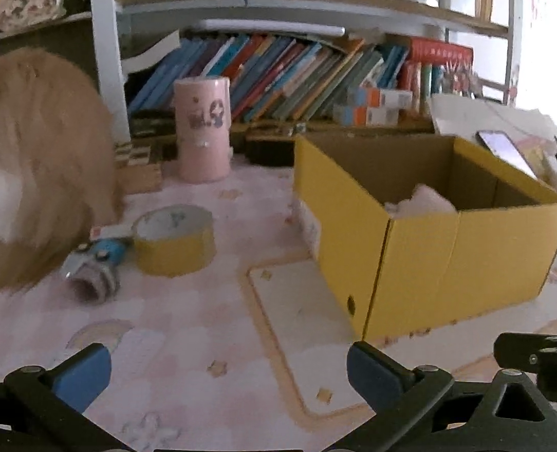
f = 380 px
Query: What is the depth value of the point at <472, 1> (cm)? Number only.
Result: 71.3
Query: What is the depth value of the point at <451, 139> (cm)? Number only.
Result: 48.5
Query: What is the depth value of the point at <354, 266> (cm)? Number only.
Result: 31.4
